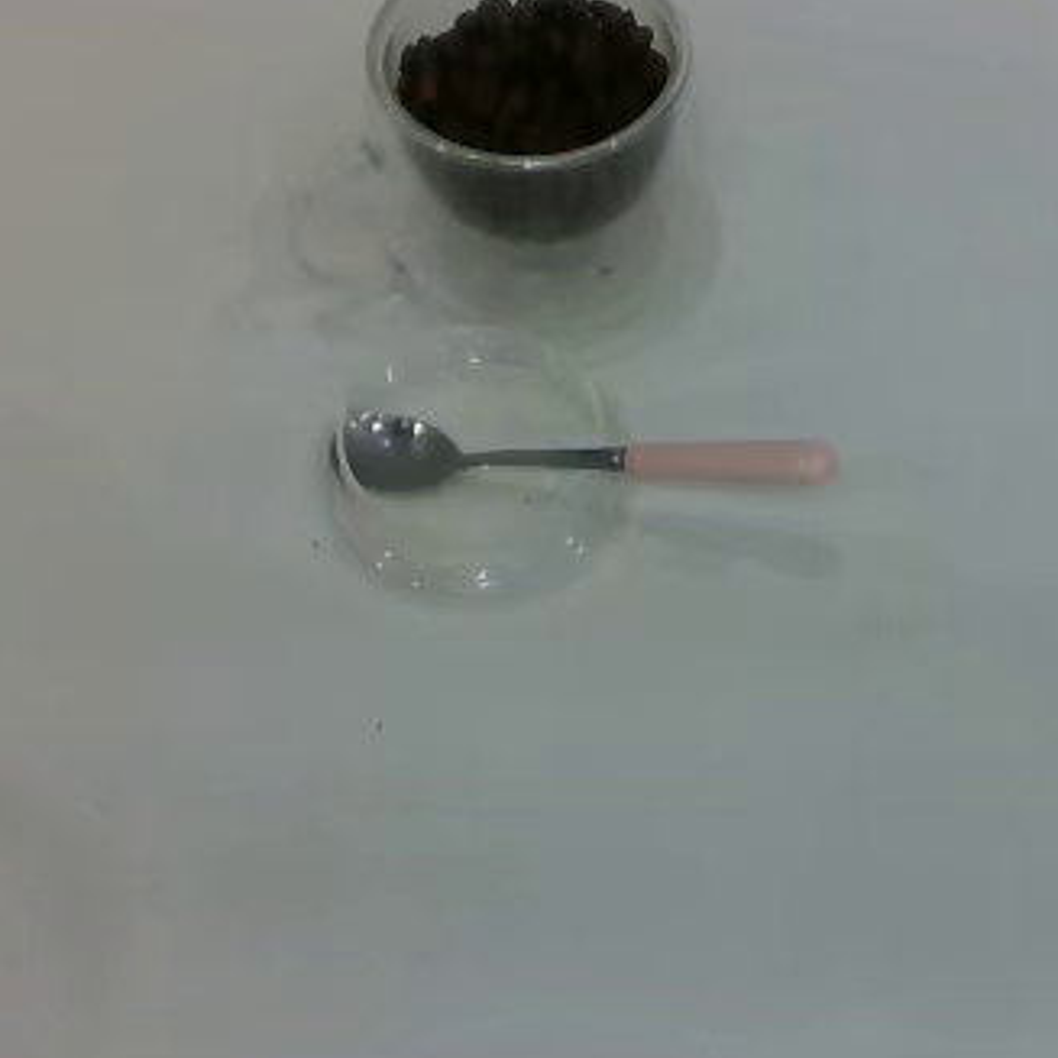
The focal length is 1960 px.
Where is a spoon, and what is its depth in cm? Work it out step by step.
Location: (399, 451)
Edges: (334, 448), (828, 481)
Span in pixels = √((828 - 334)² + (481 - 448)²) = 495 px
Physical span ≈ 13.9 cm
Distance from the camera = focal length × physical span / span in pixels = 1960 × 13.9 / 495 = 55.0 cm
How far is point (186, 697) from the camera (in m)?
0.52
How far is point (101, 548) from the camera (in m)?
0.55
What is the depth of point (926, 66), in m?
0.64
